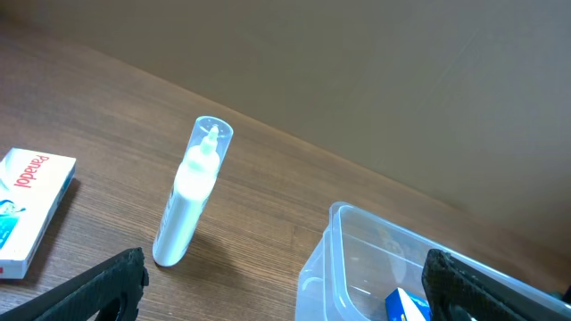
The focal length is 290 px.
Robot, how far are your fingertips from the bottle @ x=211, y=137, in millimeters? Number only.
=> 148
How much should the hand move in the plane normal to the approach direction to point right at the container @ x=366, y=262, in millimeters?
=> right: 87, down: 164
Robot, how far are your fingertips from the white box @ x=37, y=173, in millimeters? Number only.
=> 264
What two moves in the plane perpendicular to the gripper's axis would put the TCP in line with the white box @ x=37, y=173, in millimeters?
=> left: 215, down: 46
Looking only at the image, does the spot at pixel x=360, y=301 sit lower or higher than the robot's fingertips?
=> lower
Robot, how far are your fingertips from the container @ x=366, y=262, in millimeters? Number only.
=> 247
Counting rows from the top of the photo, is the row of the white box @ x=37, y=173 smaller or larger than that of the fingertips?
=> smaller
